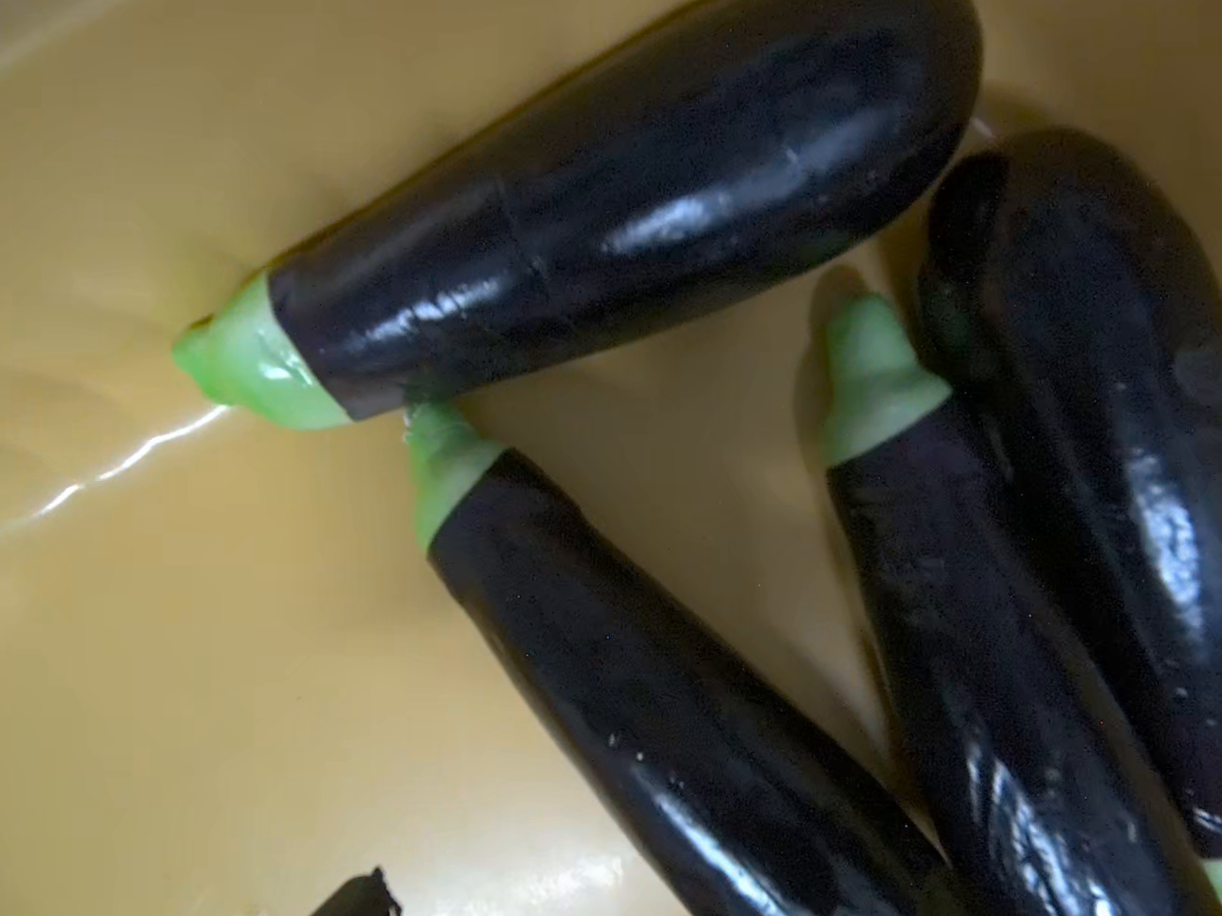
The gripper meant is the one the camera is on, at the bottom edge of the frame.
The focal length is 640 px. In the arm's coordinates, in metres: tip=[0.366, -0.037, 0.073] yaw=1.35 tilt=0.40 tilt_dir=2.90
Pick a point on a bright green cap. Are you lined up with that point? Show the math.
Bright green cap: pixel (887, 390)
Going straight down, the gripper lands at: (643, 834)
Offset right in the picture ≈ 0.047 m
Offset up in the picture ≈ 0.077 m
Picture right, in the arm's axes = (cos(yaw), sin(yaw)) = (cos(1.35), sin(1.35)) = (0.219, 0.976)
Picture up, in the arm's axes = (-sin(yaw), cos(yaw)) = (-0.976, 0.219)
Move = offset right × picture right + offset up × picture up = 0.047 × (0.219, 0.976) + 0.077 × (-0.976, 0.219) = (-0.065, 0.063) m
Goal = tip + move = (0.366, -0.037) + (-0.065, 0.063) = (0.301, 0.026) m
Distance to move = √((-0.065)² + 0.063²) = 0.091 m
Lined up (within 0.02 m)? 0.091 ≥ 0.02, so no
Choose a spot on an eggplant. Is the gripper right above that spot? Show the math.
Eggplant: pixel (735, 143)
Going straight down, the gripper lands at: (643, 834)
Offset right in the picture ≈ 0.013 m
Offset up in the picture ≈ 0.108 m
Picture right, in the arm's axes = (cos(yaw), sin(yaw)) = (cos(1.35), sin(1.35)) = (0.219, 0.976)
Picture up, in the arm's axes = (-sin(yaw), cos(yaw)) = (-0.976, 0.219)
Move = offset right × picture right + offset up × picture up = 0.013 × (0.219, 0.976) + 0.108 × (-0.976, 0.219) = (-0.103, 0.036) m
Goal = tip + move = (0.366, -0.037) + (-0.103, 0.036) = (0.263, -0.001) m
Distance to move = √((-0.103)² + 0.036²) = 0.109 m
Lined up (within 0.02 m)? 0.109 ≥ 0.02, so no
